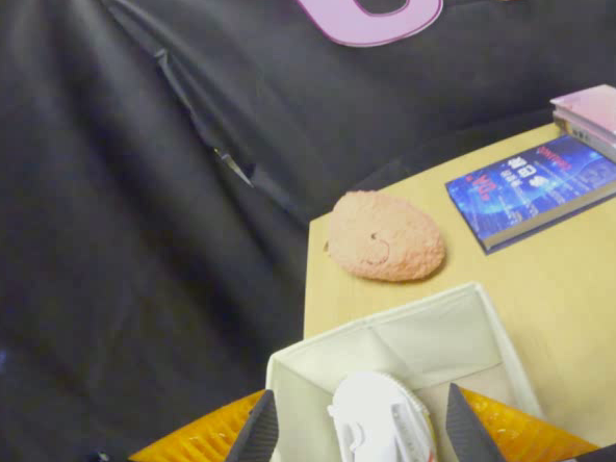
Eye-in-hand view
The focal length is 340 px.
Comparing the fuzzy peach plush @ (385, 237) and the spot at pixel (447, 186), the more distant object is the spot at pixel (447, 186).
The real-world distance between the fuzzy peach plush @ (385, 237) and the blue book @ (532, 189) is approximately 0.240m.
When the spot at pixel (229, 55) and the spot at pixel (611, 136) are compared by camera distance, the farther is the spot at pixel (229, 55).
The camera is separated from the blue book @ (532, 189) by 0.421m.
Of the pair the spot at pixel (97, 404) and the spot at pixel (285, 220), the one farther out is the spot at pixel (285, 220).
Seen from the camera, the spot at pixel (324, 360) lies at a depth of 0.278m.
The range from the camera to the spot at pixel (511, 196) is 0.434m.
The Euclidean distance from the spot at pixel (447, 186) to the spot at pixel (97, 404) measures 0.707m.
